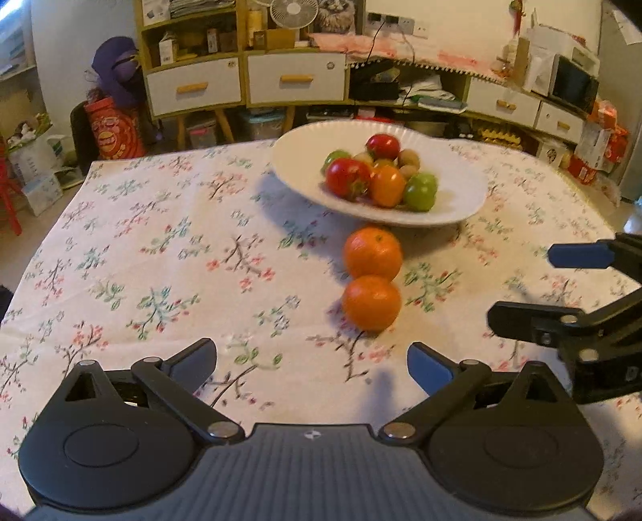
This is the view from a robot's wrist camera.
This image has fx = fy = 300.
[request] distance camera the tablecloth at x=161, y=261
Report lengths in centimetres.
[reply] Relative to the camera, the tablecloth at x=161, y=261 sits at a depth of 22.9 centimetres.
[request] I want to know how far the surface at x=502, y=185 is from the camera. Report lengths in centimetres.
[reply] The estimated depth of the surface at x=502, y=185 from the camera is 32.5 centimetres.
[request] Is the white plate at x=454, y=192 at a shallower depth than the surface at x=431, y=265? Yes or no?
[reply] no
[request] Estimate the distance between the camera and the surface at x=181, y=233. Report lengths in centimetres.
[reply] The z-distance from the camera to the surface at x=181, y=233 is 25.1 centimetres.
[request] Give the depth of the surface at x=375, y=330 relative to the camera. Report lengths in centimetres.
[reply] The photo places the surface at x=375, y=330 at a depth of 18.9 centimetres.
